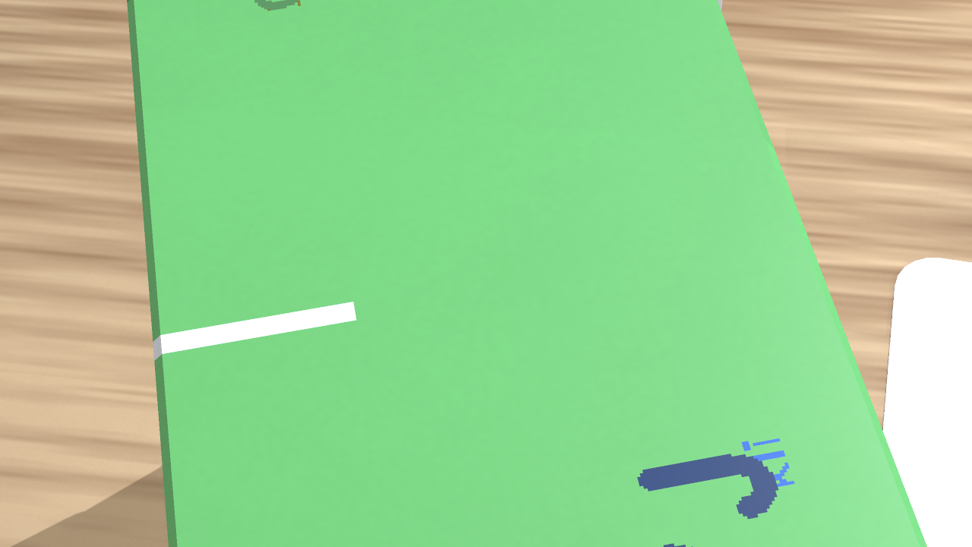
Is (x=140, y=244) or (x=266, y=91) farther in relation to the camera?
(x=140, y=244)

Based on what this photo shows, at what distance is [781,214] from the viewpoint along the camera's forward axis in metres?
0.137

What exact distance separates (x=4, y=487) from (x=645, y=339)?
1.130ft

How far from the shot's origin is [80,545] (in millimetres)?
426

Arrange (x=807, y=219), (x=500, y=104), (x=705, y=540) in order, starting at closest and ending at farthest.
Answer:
1. (x=705, y=540)
2. (x=500, y=104)
3. (x=807, y=219)

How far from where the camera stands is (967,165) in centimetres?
49.1

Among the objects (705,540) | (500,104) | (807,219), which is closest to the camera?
(705,540)

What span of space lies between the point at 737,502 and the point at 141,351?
361 millimetres

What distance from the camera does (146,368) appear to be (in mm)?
458

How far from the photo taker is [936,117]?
503mm

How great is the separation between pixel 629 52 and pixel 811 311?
0.107 ft

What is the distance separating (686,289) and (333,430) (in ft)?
0.103

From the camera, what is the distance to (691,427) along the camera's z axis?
0.125 meters

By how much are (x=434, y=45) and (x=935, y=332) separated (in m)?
0.336

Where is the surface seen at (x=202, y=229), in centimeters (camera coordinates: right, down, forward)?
(-2.5, -0.4, 13.8)

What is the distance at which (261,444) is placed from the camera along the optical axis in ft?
0.411

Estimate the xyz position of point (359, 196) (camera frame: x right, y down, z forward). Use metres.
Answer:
(-0.011, -0.007, 0.139)

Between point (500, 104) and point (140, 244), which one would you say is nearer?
point (500, 104)

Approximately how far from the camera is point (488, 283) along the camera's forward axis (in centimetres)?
13.3

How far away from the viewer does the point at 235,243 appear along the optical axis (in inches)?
5.39

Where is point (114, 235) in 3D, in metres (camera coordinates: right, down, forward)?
(-0.114, -0.012, 0.487)
